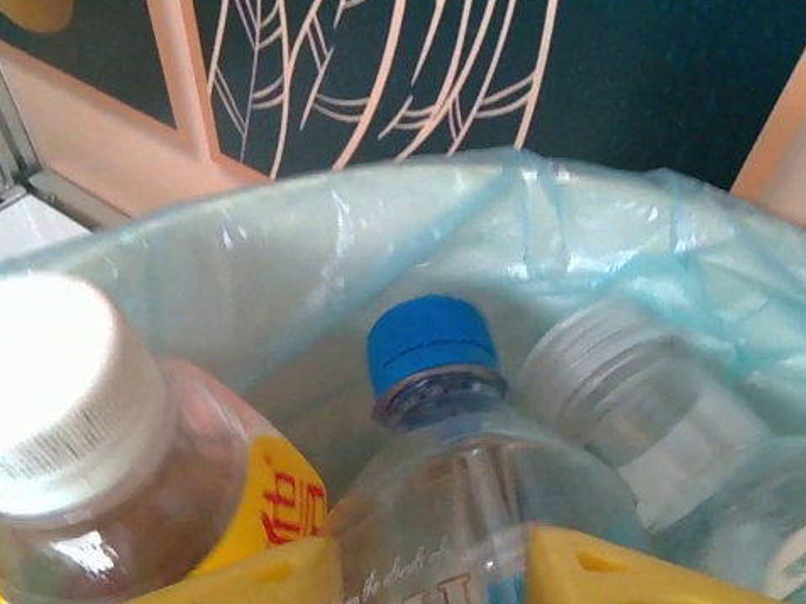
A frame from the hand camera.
* **tool-frame move to the light blue bag @ column 385, row 222:** Left 0.010 m, up 0.023 m, forward 0.083 m
